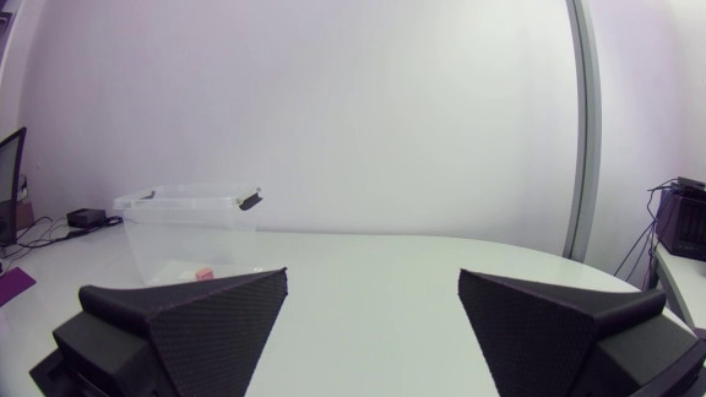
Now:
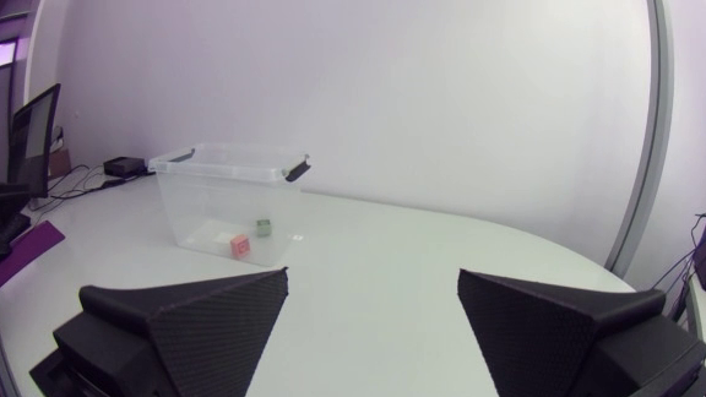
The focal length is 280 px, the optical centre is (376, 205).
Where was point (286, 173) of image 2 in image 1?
[240, 201]
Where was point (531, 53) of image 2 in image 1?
[459, 70]
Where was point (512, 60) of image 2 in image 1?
[442, 79]
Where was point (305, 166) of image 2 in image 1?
[257, 197]
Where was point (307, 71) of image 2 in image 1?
[252, 113]
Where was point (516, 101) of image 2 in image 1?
[450, 116]
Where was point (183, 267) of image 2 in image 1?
hidden
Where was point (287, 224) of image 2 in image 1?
[246, 255]
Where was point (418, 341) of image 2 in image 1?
[384, 341]
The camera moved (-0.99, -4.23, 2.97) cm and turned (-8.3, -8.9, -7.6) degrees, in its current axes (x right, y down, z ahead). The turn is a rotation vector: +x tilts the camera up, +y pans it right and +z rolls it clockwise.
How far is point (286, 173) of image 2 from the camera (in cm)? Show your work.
Match in image 1: (240, 201)
Lens distortion: too large to triangulate
Depth ≈ 39.3 cm
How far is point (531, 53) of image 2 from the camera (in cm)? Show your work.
Match in image 1: (459, 70)
Lens distortion: too large to triangulate
Depth ≈ 55.7 cm
